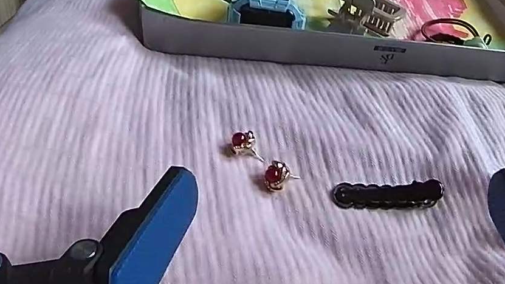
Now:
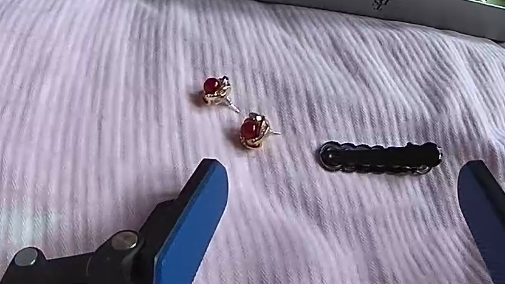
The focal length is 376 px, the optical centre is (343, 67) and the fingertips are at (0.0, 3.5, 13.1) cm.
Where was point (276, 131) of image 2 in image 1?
[296, 176]
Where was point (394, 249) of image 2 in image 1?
[402, 273]
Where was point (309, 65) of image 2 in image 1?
[323, 117]
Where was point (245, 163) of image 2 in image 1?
[269, 203]
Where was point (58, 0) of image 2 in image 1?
[100, 67]
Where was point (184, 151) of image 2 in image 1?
[217, 194]
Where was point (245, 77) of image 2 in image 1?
[267, 131]
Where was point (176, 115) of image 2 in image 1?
[209, 165]
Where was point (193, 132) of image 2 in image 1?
[224, 178]
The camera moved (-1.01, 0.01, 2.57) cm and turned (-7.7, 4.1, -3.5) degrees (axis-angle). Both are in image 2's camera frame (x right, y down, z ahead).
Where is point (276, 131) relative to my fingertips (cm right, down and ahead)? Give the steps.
Same point in image 1: (296, 176)
Lens distortion: small
Corrected for the turn = (296, 176) rotated by (7.7, -4.1, 3.5) degrees = (265, 120)
Disparity in x = 265 − 276 = -11 px
Pixels from centre = 265 − 343 = -78 px
Depth = (focal length × move right − pixels from centre × move ahead) / disparity = (376 × (-1.01) − (-78) × 2.57) / (-11) = (-379.76 − (-200.46)) / (-11) = -179.3 / (-11) = 16.3 cm
Right of the camera = (x − centre x) × depth / focal length = (276 − 343) × 16.3 / 376 = -2.9 cm
Down from the camera = (y − centre y) × depth / focal length = (131 − 67) × 16.3 / 376 = 2.8 cm
Offset = (right, down, depth) − fingertips = (-2.9, 2.8, 16.3) − (0.0, 3.5, 13.1) = (-2.9, -0.7, 3.2) cm
If I closed now, would that point be between the fingertips? no
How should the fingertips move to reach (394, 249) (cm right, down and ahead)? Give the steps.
Same point in image 1: (402, 273)
Lens distortion: too large to triangulate
Depth by eye ≈ 13.5 cm
Right of the camera ≈ 2.0 cm
Down from the camera ≈ 7.1 cm
Offset = (right, down, depth) − fingertips = (2.0, 7.1, 13.5) − (0.0, 3.5, 13.1) = (2.0, 3.6, 0.4) cm
If I closed now, would that point be between the fingertips? no
